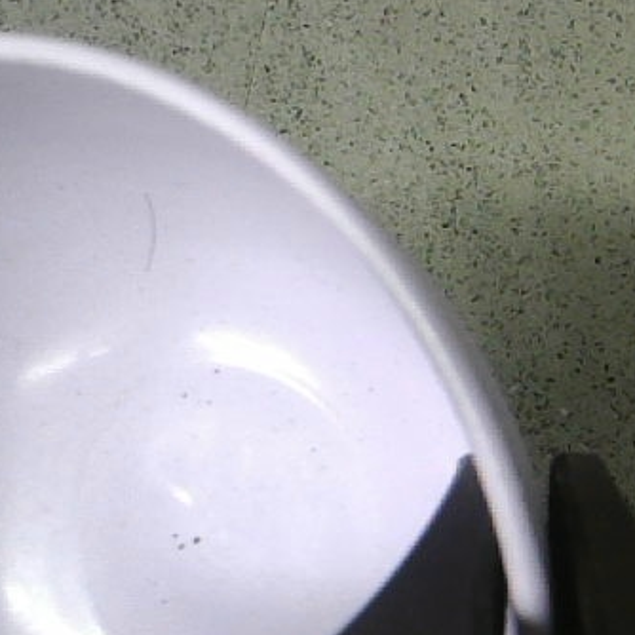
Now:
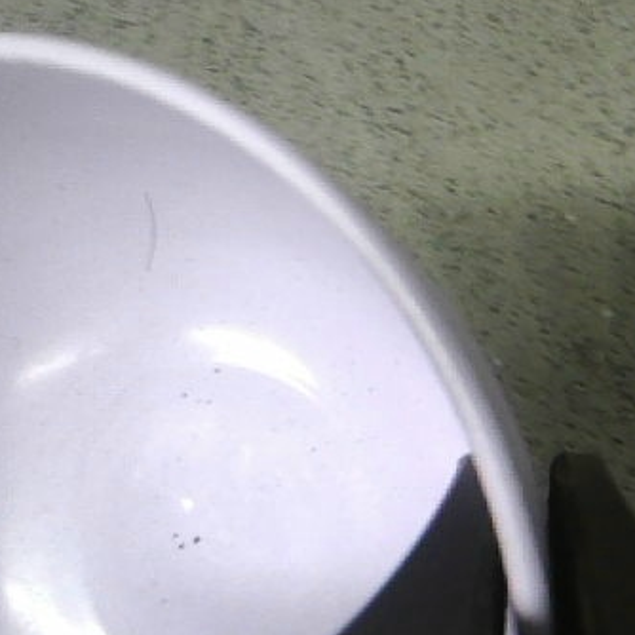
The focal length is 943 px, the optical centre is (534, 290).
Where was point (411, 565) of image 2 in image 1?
on the gripper
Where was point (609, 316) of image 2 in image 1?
[624, 323]
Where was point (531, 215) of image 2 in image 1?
[549, 219]
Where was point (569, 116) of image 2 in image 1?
[592, 115]
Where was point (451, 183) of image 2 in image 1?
[469, 179]
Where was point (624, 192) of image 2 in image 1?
out of view
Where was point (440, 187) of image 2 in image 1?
[457, 182]
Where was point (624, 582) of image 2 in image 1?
on the gripper
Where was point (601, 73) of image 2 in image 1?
[627, 71]
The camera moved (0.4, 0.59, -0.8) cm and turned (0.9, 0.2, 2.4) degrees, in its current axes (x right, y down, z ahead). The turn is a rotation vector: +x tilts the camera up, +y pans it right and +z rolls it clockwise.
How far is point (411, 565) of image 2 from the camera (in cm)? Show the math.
In image 1: it moves with the camera, so can't triangulate
Depth ≈ 8.9 cm
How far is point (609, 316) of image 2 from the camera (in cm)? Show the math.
In image 1: (624, 323)
Lens distortion: small
With the camera's turn undone = (624, 323) rotated by (-0.9, -0.2, -2.4) degrees = (622, 334)
Parallax in y = 334 − 316 = 18 px
Pixels from centre = 334 − 290 = 44 px
Depth = (focal length × move down − pixels from centre × move ahead) / parallax = (943 × 0.59 − 44 × (-0.8)) / 18 = (556.37 − (-35.2)) / 18 = 591.57 / 18 = 32.9 cm
